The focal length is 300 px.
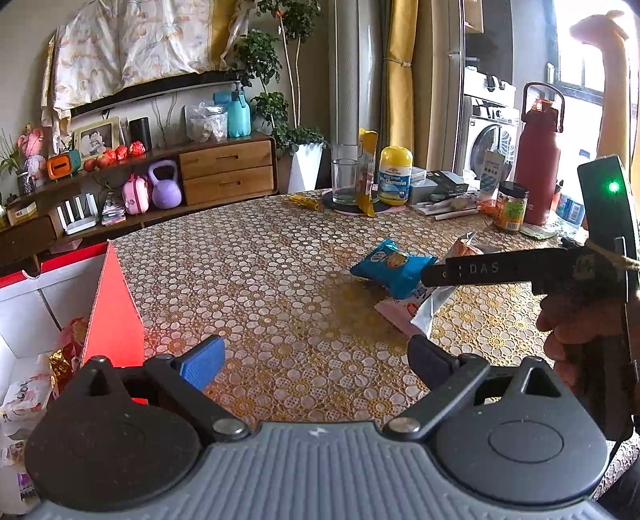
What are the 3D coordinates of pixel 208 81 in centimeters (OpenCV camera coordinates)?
(-62.4, -105.4, 138.8)

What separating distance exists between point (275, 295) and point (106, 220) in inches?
59.48

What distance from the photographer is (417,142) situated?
1.534 meters

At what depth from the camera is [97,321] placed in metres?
0.145

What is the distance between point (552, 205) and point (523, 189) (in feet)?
0.445

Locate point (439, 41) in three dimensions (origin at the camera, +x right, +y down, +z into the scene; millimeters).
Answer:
(639, -1188, 1152)

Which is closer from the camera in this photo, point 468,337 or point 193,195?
point 468,337

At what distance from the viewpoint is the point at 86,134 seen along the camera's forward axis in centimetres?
126.8

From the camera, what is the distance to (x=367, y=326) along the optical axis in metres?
0.291

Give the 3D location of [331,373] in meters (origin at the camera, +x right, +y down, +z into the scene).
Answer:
(0.012, 0.091, 0.243)

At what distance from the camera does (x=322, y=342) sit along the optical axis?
27.4cm

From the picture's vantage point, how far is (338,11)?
121.0cm

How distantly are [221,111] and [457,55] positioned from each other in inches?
50.41

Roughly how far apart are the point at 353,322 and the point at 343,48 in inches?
63.84

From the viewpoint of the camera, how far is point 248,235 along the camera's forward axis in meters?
0.462

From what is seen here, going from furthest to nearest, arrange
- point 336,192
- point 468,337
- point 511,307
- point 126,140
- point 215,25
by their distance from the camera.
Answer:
point 126,140, point 215,25, point 336,192, point 511,307, point 468,337

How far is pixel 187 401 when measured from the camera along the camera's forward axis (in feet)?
0.227

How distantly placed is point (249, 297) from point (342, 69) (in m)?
1.562

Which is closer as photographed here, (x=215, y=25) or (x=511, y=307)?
(x=511, y=307)

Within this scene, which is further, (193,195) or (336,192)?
(193,195)

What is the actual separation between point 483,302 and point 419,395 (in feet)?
0.531

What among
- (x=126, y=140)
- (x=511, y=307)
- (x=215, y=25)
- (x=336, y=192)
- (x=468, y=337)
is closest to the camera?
(x=468, y=337)

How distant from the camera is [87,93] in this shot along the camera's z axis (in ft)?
3.623
